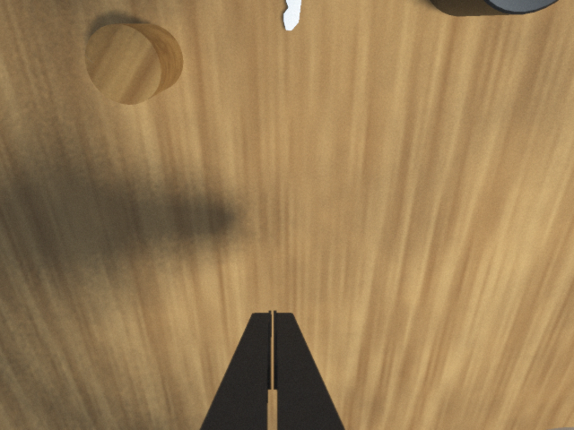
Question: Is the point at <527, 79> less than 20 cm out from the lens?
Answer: yes

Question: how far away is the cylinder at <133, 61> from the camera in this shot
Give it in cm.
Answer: 11.6

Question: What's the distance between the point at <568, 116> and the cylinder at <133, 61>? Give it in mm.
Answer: 164

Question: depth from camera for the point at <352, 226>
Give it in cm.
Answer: 17.6

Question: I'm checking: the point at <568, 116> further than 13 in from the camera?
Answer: no

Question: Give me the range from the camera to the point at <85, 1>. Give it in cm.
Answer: 13.4

